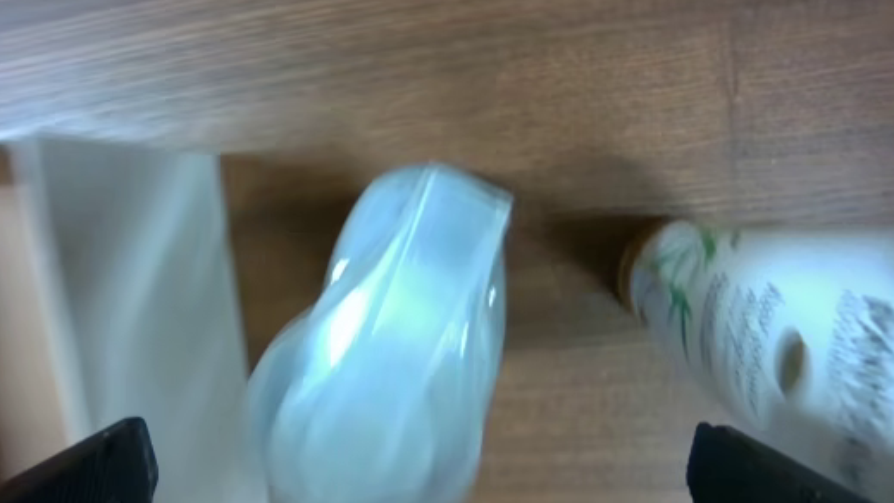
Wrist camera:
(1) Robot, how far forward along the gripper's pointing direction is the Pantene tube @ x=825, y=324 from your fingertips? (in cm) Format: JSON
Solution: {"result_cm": 1.6}
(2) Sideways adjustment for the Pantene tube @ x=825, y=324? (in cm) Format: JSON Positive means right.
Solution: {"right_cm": 7.3}
